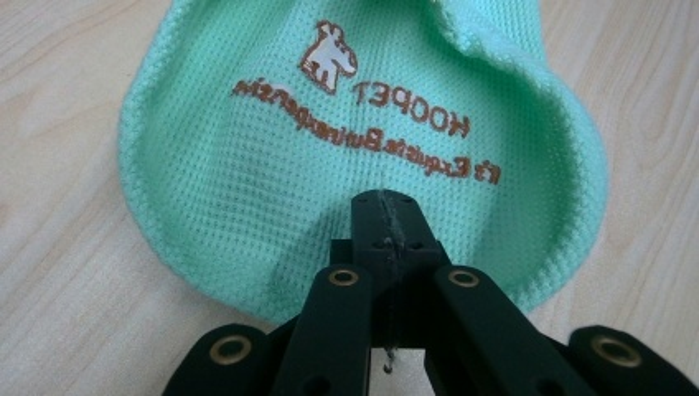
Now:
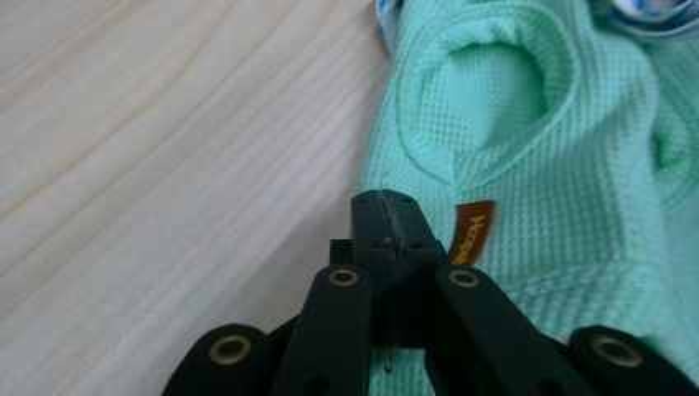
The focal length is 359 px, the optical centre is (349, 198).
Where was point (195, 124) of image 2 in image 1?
out of view
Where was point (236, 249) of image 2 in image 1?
out of view
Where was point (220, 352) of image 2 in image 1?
on the gripper
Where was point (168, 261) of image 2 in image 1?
out of view
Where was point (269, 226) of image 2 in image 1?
out of view
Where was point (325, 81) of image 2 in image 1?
out of view
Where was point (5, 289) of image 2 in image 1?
out of view
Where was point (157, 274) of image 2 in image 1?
out of view
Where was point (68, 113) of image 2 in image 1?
out of view
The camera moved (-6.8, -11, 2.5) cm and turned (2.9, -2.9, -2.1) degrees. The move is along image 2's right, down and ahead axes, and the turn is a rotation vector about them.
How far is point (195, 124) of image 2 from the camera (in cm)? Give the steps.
Match in image 1: out of view, so can't triangulate
Depth by eye ≈ 12.8 cm
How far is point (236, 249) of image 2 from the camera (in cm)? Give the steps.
Match in image 1: out of view, so can't triangulate
Depth by eye ≈ 11.5 cm
